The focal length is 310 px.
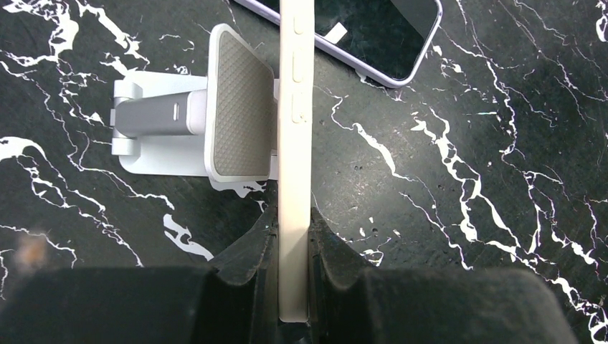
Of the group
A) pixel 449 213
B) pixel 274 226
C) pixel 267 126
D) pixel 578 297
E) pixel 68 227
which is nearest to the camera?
pixel 274 226

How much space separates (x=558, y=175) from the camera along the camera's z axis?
266 millimetres

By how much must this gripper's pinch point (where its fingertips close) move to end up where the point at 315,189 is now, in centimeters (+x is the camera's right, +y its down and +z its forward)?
(1.5, -0.7, 7.9)

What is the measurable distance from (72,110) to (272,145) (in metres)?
0.13

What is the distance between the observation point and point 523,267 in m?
0.26

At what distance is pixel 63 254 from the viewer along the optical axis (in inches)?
7.86

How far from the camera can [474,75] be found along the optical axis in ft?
0.82

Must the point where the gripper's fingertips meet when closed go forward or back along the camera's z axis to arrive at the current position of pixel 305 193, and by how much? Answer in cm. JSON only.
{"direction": "back", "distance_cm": 3.7}

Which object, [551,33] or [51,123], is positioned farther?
[551,33]

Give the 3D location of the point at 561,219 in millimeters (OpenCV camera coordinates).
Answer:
(230, 39, 268)

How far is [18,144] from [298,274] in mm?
202

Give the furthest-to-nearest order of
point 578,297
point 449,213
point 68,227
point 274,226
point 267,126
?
1. point 578,297
2. point 449,213
3. point 68,227
4. point 267,126
5. point 274,226

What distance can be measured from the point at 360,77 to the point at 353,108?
24mm

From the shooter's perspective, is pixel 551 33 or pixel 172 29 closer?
pixel 172 29

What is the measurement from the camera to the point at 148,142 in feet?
0.66

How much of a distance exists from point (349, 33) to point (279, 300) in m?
0.18

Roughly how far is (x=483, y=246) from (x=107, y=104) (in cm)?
30.3

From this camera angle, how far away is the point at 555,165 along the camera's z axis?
26.5 cm

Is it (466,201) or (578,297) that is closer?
(466,201)

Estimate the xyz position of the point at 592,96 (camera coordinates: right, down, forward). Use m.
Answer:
(0.259, -0.069, 0.270)

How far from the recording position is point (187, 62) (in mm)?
210

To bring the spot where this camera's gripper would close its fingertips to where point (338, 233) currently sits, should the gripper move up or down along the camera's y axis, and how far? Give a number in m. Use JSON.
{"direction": "down", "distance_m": 0.026}

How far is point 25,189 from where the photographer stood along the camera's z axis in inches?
7.67

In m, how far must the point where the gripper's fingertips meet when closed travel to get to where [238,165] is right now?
0.03

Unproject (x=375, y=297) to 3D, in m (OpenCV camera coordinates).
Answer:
(0.009, 0.014, 0.034)

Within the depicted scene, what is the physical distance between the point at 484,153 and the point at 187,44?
243mm

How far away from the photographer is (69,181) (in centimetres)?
19.9
